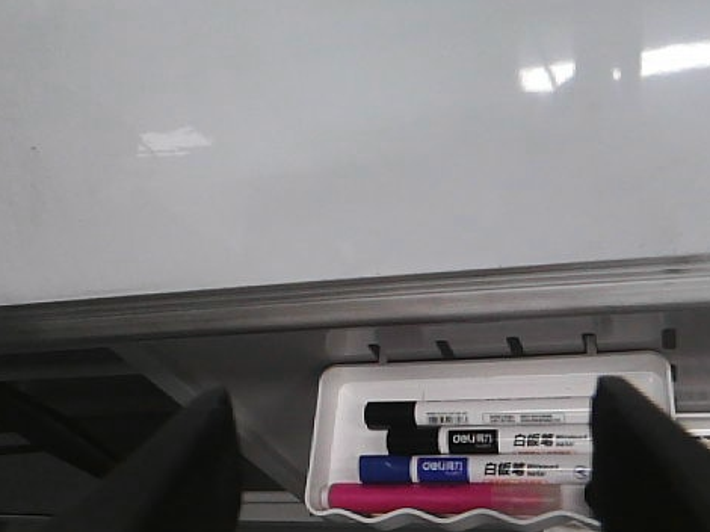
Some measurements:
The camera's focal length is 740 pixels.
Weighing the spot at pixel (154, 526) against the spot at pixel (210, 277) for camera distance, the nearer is the spot at pixel (154, 526).
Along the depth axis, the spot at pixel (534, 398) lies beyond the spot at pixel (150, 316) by 8 cm.
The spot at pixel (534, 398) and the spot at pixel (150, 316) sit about 21 cm from each other.
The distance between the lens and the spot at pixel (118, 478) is 9 cm.
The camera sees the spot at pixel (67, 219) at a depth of 33 cm.
